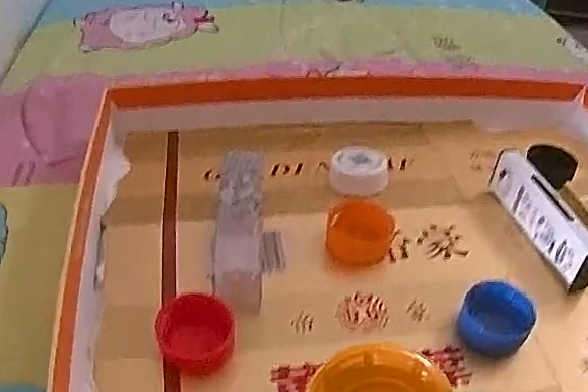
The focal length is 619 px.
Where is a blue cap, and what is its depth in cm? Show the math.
Location: (496, 317)
Edges: (460, 306), (530, 334)
Span in the image = √((530 − 460)² + (334 − 306)²) = 75 px
True span ≈ 3.1 cm
Distance from the camera = focal length × true span ÷ span in the image = 619 × 3.1 ÷ 75 = 25.6 cm
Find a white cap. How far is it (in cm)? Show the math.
Location: (358, 169)
Edges: (328, 171), (389, 171)
Span in the image = 389 − 328 = 61 px
True span ≈ 3.1 cm
Distance from the camera = focal length × true span ÷ span in the image = 619 × 3.1 ÷ 61 = 31.5 cm
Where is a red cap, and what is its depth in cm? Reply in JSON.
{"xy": [195, 332], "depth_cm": 23.0}
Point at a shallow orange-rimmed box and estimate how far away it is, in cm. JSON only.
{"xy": [351, 91], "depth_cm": 34.9}
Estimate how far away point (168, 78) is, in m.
0.392
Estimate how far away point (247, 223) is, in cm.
25.2
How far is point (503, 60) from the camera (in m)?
0.475
